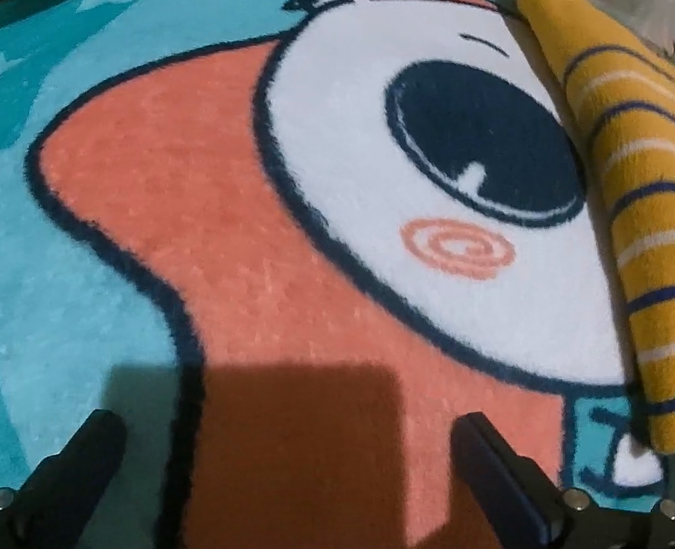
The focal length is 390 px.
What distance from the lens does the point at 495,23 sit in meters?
0.210

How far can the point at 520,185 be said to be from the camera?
0.151 meters

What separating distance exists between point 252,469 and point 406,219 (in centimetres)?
9.5

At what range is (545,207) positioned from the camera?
0.491 feet

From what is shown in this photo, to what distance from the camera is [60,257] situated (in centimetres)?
11.2

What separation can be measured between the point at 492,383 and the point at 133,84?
191 millimetres

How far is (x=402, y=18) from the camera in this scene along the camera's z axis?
189mm

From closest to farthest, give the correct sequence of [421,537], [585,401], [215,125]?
[421,537] < [585,401] < [215,125]

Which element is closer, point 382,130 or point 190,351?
point 190,351

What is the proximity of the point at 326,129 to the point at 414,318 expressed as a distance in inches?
3.13

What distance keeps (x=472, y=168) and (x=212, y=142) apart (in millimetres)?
103

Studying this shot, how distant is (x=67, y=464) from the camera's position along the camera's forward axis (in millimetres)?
67

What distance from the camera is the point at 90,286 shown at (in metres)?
0.110

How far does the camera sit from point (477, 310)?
12.5 centimetres

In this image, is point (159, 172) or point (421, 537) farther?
point (159, 172)

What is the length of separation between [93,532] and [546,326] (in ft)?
0.547

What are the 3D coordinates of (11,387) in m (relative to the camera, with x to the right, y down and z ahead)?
(-0.108, 0.037, 0.092)

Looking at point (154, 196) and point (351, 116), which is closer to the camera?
point (154, 196)

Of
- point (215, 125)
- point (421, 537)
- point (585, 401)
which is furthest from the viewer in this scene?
point (215, 125)

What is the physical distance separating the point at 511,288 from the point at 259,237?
0.296 feet

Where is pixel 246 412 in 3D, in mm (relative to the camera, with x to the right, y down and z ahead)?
(-25, 39, 103)

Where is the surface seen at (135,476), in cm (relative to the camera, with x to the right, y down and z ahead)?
(-5.7, 5.8, 9.0)

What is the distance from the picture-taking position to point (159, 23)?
6.63 inches
